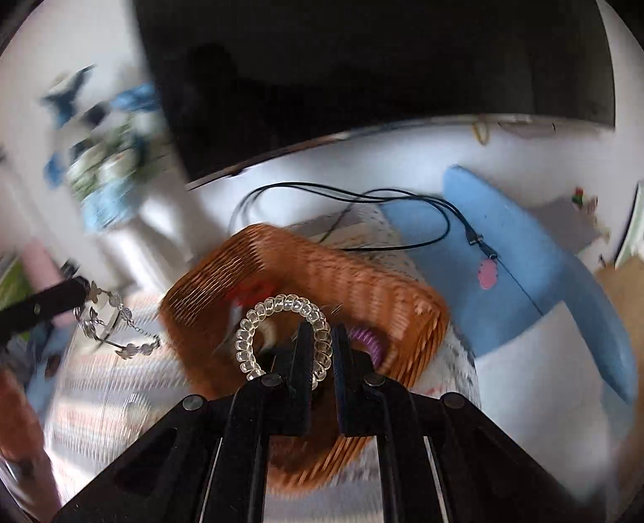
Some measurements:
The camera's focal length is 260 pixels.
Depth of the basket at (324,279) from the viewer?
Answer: 28.3 centimetres
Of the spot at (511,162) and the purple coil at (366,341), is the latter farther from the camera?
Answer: no
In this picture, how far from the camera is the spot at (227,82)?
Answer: 21.3 centimetres
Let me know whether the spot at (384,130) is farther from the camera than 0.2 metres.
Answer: yes
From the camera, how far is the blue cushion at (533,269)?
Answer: 21.1 centimetres
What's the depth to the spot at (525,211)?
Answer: 21.9 centimetres
